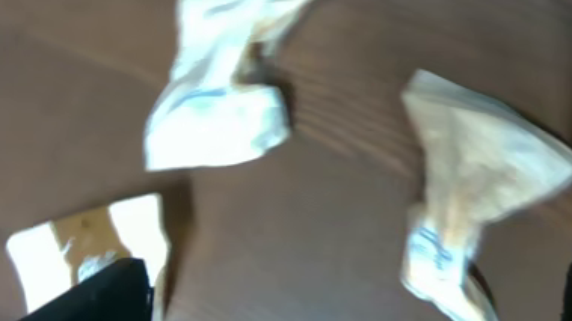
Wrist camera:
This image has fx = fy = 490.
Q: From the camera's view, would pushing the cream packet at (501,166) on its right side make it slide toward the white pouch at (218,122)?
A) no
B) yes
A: B) yes
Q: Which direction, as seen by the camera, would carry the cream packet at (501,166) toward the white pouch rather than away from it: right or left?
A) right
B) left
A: B) left
